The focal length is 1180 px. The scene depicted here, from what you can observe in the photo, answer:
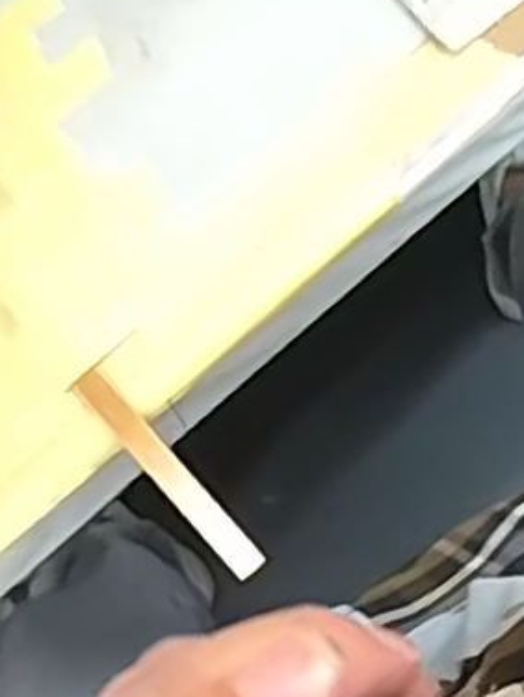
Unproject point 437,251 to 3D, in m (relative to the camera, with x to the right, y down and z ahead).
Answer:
(0.161, -0.089, 1.068)

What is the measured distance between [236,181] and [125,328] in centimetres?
5.8

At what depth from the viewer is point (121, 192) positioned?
37.8cm

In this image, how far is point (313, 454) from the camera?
109.0 centimetres

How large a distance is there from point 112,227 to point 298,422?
0.718 metres

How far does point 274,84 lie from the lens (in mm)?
380

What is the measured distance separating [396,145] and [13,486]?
159 millimetres

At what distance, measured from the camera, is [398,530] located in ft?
3.568

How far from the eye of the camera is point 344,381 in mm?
1086

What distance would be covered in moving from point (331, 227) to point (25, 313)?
0.325ft

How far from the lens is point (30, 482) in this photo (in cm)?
36.7

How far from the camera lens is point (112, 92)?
1.259ft

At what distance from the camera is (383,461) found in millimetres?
1090

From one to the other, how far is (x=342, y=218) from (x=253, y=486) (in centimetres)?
71.9

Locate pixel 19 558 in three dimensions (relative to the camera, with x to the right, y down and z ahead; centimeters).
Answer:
(-7.7, 6.7, 38.6)

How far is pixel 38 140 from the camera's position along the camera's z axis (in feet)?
1.257

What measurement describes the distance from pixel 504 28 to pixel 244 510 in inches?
29.43

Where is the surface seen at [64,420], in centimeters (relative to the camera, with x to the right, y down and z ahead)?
(-6.0, 2.2, 36.9)
